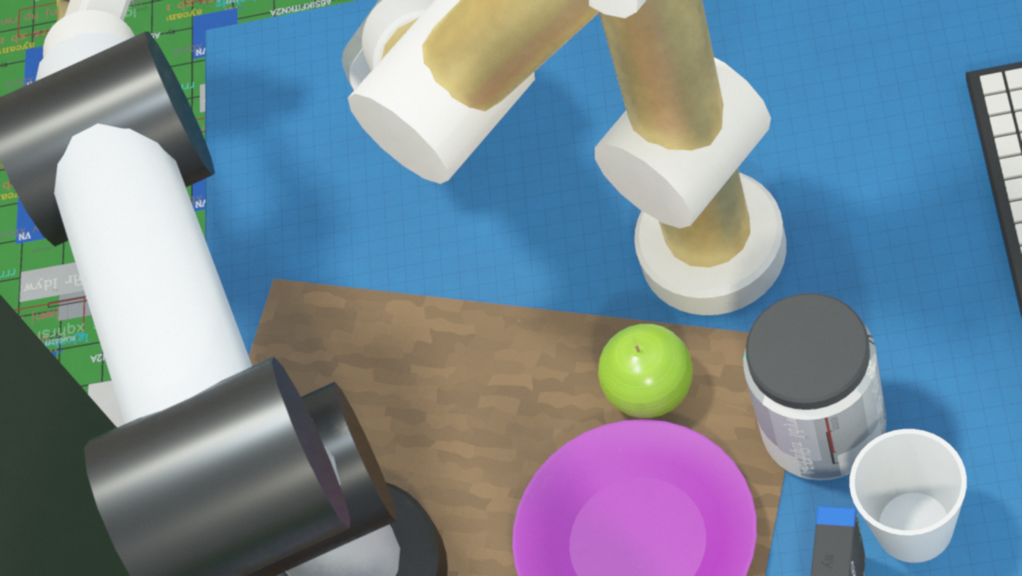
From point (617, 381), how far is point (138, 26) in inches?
61.77

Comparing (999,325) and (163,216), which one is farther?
(999,325)

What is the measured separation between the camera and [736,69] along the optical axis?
5.576 feet

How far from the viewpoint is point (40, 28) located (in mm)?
2957

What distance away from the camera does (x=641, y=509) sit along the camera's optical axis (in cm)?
152.9

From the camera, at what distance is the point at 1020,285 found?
1.54 metres

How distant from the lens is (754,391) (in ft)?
4.72

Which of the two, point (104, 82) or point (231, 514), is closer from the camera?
point (231, 514)

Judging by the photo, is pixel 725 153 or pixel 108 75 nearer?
pixel 108 75

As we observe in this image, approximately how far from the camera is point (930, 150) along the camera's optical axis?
162.6 centimetres

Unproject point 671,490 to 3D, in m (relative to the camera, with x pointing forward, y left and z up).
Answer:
(1.531, -0.115, -0.144)

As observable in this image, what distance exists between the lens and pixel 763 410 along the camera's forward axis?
1447 millimetres

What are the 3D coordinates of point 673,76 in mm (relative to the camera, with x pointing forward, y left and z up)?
(1363, -103, 134)

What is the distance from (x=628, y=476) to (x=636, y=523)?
36 mm

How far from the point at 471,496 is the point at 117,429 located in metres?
0.47

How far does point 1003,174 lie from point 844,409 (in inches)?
10.67

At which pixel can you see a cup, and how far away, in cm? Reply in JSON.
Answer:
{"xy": [909, 493], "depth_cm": 149.3}

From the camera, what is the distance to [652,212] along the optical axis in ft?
4.93
